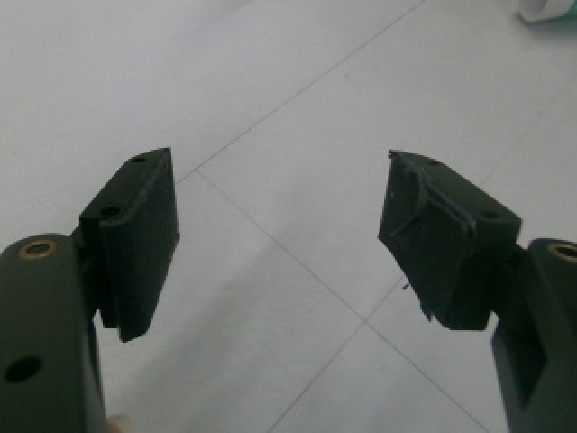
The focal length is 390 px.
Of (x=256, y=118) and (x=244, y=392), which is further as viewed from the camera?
(x=256, y=118)

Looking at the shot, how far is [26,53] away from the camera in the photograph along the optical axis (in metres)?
0.196

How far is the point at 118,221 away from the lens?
75mm

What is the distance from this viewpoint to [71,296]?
0.062 m

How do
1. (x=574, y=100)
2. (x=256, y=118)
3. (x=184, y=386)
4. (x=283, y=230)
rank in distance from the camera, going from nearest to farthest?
(x=184, y=386)
(x=283, y=230)
(x=256, y=118)
(x=574, y=100)

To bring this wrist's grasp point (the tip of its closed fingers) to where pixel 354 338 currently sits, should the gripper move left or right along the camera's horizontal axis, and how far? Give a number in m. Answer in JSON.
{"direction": "right", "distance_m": 0.027}

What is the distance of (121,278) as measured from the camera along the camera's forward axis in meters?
0.079

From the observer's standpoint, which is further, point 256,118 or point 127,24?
point 127,24

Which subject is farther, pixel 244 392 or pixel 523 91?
pixel 523 91

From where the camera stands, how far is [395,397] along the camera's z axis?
129mm

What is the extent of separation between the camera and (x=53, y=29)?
0.206 m

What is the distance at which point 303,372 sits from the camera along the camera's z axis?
130mm

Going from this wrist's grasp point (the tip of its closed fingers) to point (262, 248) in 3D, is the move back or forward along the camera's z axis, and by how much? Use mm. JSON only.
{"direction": "forward", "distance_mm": 44}

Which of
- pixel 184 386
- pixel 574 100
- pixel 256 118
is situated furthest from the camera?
pixel 574 100

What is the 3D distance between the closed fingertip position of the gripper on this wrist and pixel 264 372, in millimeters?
60

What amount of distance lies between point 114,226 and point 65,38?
185 millimetres

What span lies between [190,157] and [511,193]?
0.139m

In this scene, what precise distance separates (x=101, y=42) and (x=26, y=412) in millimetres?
210

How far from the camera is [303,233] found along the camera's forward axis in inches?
6.16

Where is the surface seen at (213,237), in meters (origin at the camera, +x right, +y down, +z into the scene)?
(-0.030, 0.008, 0.152)

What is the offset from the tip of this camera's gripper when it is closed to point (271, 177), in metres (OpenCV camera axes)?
(-0.003, -0.012, 0.061)

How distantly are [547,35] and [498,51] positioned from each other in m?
0.035

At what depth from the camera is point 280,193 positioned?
0.165 m

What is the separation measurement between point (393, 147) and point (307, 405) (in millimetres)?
115

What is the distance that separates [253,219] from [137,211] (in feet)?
0.261

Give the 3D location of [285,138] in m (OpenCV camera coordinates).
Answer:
(-0.002, -0.036, 0.180)

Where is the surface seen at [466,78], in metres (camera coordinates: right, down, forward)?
(0.091, -0.071, 0.209)
